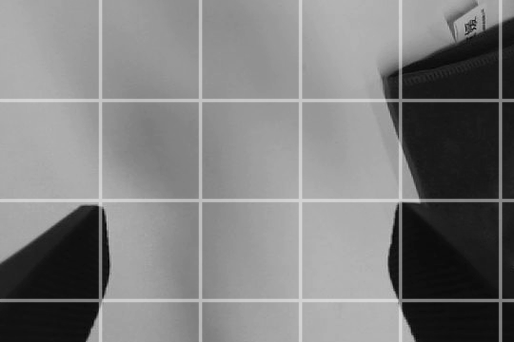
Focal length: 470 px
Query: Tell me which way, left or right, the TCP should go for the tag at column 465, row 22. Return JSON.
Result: {"value": "right"}
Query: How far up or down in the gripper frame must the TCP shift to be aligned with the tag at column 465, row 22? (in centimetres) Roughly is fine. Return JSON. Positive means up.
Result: {"up_cm": 2}
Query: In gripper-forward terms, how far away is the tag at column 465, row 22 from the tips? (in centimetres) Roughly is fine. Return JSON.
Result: {"value_cm": 20}
